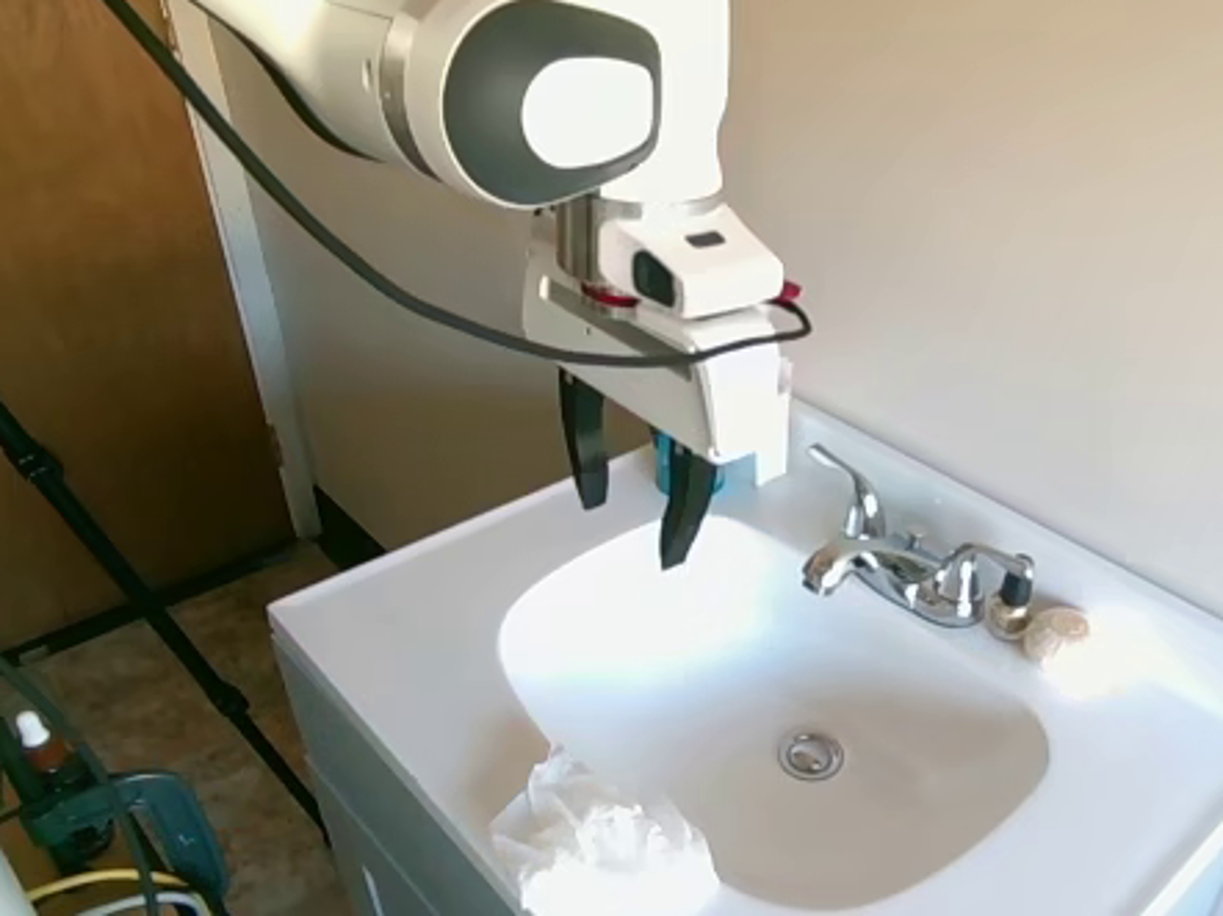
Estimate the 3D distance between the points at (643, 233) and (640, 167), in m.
0.045
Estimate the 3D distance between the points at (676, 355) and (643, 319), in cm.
2.5
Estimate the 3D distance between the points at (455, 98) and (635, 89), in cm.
7.9
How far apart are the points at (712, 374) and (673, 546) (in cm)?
13.7
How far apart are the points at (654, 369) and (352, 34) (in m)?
0.207
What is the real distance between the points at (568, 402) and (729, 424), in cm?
16.2
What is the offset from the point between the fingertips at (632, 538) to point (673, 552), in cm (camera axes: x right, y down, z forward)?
3.0, 0.7, -4.3
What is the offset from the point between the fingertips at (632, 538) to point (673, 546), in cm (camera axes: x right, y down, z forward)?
3.0, 0.4, -4.7
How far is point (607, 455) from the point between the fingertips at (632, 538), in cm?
5.7
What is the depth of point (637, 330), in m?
0.581
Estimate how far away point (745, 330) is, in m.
0.543
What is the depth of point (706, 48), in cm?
50.9
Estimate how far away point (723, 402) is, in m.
0.540
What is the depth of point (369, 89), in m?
0.464
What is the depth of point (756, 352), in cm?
54.6
